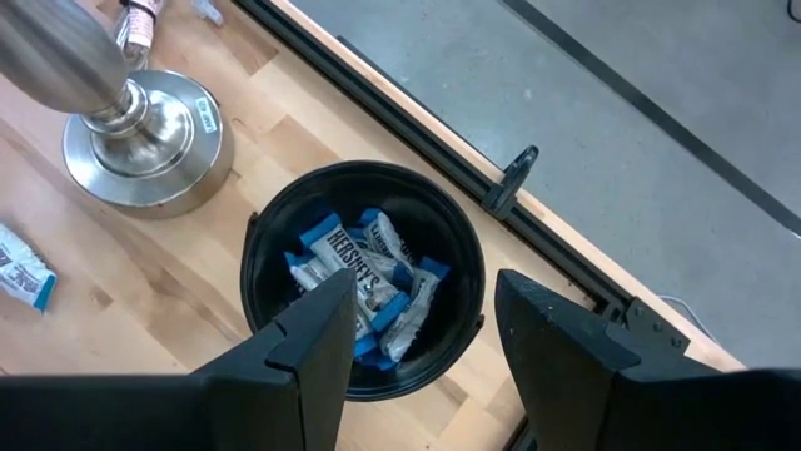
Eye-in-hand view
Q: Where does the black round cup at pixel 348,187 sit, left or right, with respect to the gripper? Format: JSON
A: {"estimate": "left"}
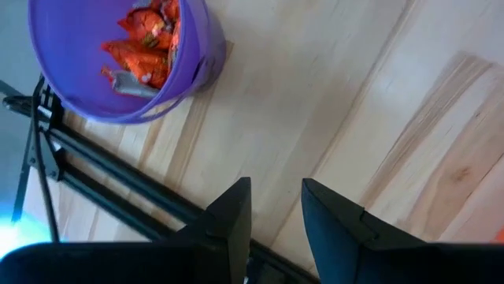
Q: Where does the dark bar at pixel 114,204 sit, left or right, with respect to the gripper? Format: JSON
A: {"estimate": "left"}
